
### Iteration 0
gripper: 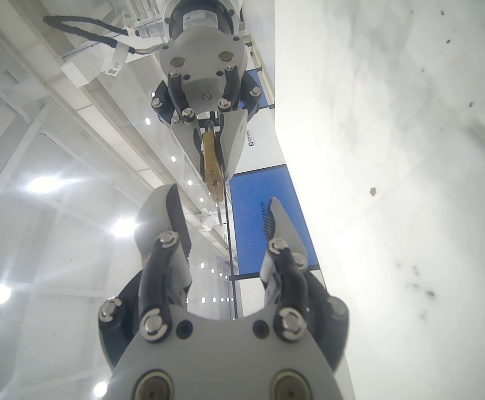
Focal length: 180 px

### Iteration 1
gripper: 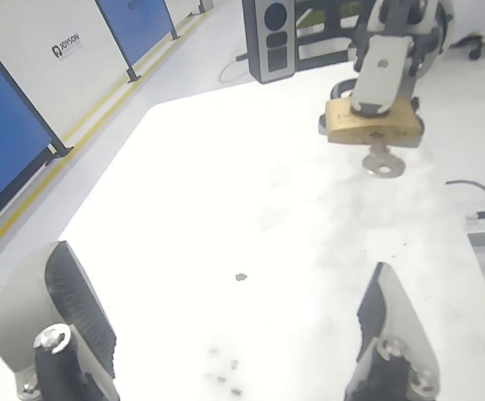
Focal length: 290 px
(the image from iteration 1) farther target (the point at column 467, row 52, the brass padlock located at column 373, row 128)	point at column 467, row 52
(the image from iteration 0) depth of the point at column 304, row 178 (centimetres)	52
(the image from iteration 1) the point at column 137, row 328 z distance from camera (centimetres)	31
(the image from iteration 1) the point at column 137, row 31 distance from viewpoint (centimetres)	358
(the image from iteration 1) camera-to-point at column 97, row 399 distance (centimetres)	6
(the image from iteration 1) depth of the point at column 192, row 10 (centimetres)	470
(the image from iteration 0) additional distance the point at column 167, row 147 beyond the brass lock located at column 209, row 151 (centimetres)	519
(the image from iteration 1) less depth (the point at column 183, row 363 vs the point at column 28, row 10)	point at column 183, row 363
